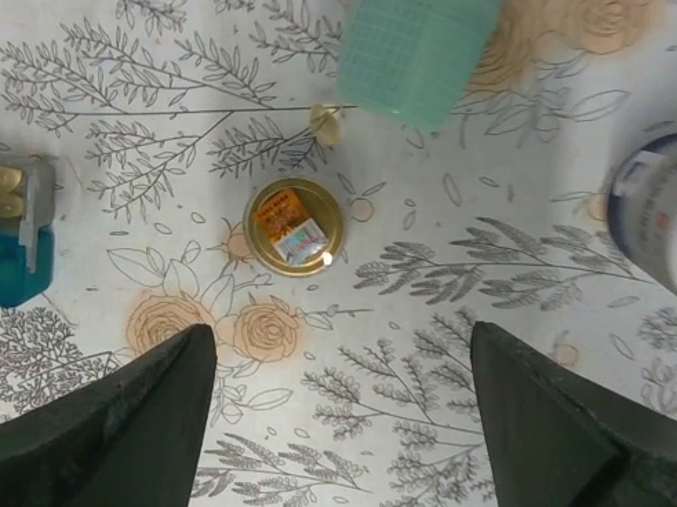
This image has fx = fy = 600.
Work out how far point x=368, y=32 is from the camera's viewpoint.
Approximately 175 millimeters.
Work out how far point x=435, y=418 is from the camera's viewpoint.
Approximately 248 millimeters.
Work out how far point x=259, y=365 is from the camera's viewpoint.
Approximately 251 millimeters.
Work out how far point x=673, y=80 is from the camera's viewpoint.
Approximately 205 millimeters.
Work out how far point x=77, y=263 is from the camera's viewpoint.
Approximately 249 millimeters.
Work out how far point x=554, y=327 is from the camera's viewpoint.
Approximately 232 millimeters.
